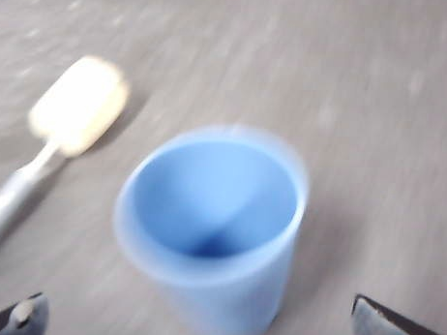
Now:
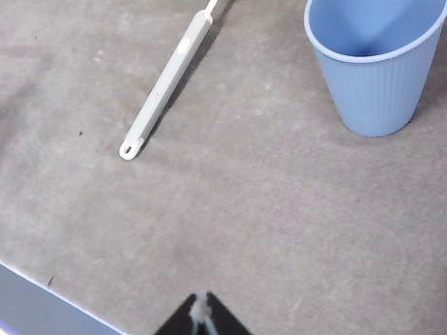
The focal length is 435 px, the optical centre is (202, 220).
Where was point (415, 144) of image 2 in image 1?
out of view
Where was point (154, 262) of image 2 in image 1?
out of view
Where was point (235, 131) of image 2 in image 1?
[51, 326]
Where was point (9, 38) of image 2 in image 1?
out of view
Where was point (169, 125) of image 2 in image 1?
out of view
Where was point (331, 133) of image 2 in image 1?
out of view
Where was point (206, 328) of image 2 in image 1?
on the gripper
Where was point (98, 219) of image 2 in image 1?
out of view
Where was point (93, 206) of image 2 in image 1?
out of view
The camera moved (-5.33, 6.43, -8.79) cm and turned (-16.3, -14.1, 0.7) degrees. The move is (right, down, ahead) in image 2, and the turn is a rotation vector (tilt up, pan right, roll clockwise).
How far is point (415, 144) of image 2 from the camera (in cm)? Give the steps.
Same point in image 1: out of view, so can't triangulate
Estimated depth ≈ 32.7 cm
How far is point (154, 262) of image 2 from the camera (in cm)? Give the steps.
Same point in image 1: out of view, so can't triangulate
Estimated depth ≈ 37.0 cm
